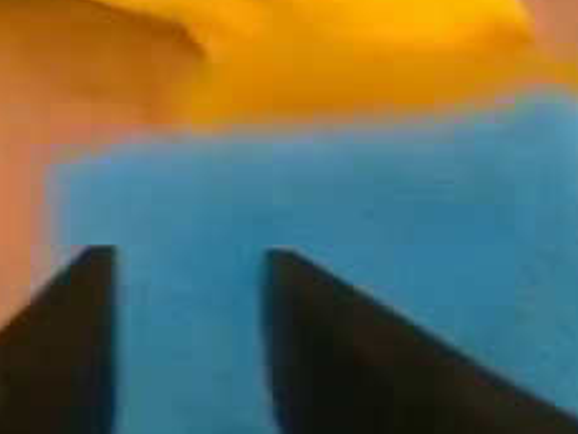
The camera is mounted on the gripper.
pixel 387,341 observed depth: 85 millimeters
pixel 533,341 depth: 150 millimeters
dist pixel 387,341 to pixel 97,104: 182 millimeters
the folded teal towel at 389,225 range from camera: 156 millimeters
